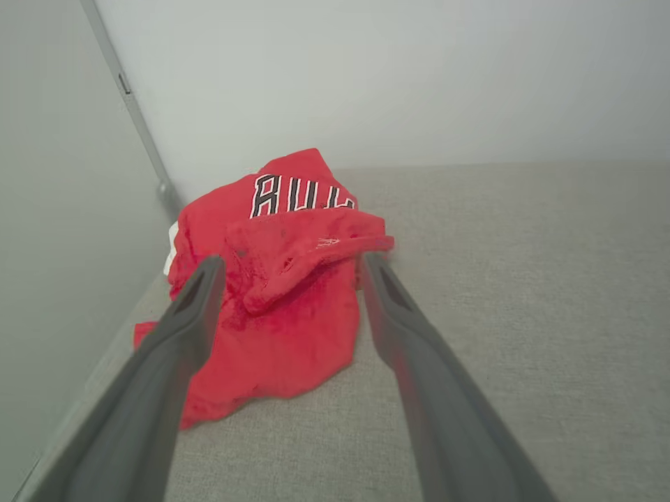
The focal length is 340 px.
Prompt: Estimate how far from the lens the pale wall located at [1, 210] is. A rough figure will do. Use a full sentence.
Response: The pale wall located at [1, 210] appears at a camera distance of 39 centimetres.

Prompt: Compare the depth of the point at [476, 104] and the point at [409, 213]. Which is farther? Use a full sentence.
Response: In terms of distance to the camera, between the point at [476, 104] and the point at [409, 213] the larger belongs to the point at [476, 104].

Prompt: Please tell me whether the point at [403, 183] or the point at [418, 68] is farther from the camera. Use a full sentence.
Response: Looking at the point at [403, 183] and the point at [418, 68], the one further back is the point at [418, 68].

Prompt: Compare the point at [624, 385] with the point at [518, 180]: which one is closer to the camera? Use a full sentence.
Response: Between the point at [624, 385] and the point at [518, 180], the one that comes first in depth is the point at [624, 385].

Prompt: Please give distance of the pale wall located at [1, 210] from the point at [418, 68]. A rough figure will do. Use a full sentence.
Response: A string stretched from the pale wall located at [1, 210] to the point at [418, 68] would measure 61 centimetres.

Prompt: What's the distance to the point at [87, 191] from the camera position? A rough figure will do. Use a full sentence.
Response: The depth at the point at [87, 191] is 52 centimetres.

